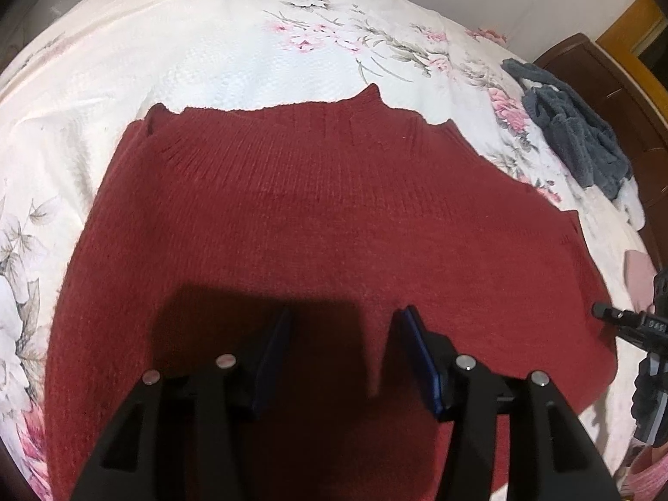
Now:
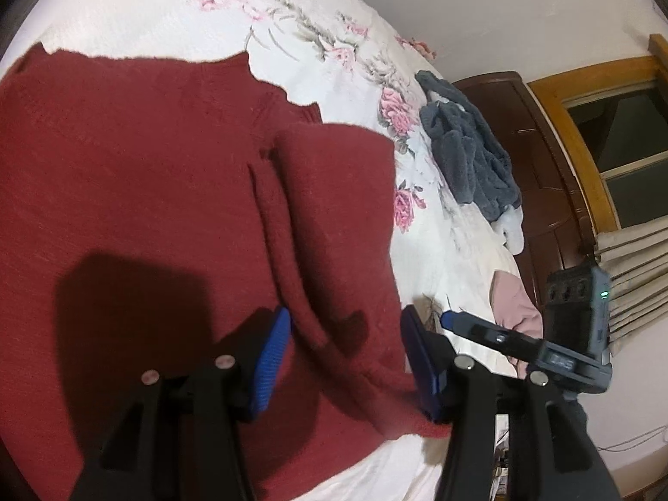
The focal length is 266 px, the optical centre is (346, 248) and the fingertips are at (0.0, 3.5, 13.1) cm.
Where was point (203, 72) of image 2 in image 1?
[347, 110]
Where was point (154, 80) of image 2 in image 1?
[307, 124]
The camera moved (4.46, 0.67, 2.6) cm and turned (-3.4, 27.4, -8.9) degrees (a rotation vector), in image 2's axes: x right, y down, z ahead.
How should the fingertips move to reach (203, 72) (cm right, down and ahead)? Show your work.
Match in image 1: (347, 110)
Lens distortion: too large to triangulate
Depth ≈ 16.4 cm
Right of the camera ≈ -12.2 cm
Down from the camera ≈ -15.0 cm
From the fingertips = (right, down, depth) - fingertips = (-12.2, -15.0, 16.4) - (0.0, 3.5, 13.1) = (-12.2, -18.5, 3.3) cm
Between the fingers? no
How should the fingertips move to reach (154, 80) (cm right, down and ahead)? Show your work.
Match in image 1: (307, 124)
Lens distortion: too large to triangulate
Depth ≈ 12.7 cm
Right of the camera ≈ -14.3 cm
Down from the camera ≈ -12.5 cm
From the fingertips = (right, down, depth) - fingertips = (-14.3, -12.5, 12.7) - (0.0, 3.5, 13.1) = (-14.3, -16.0, -0.4) cm
Between the fingers? no
